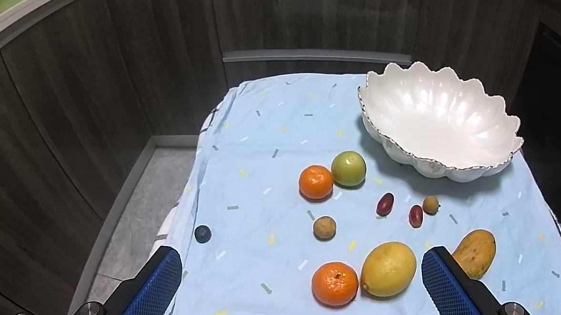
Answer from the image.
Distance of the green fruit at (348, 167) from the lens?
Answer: Around 376 mm
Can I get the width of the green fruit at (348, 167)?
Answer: Around 47 mm
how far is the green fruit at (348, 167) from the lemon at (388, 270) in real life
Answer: Around 154 mm
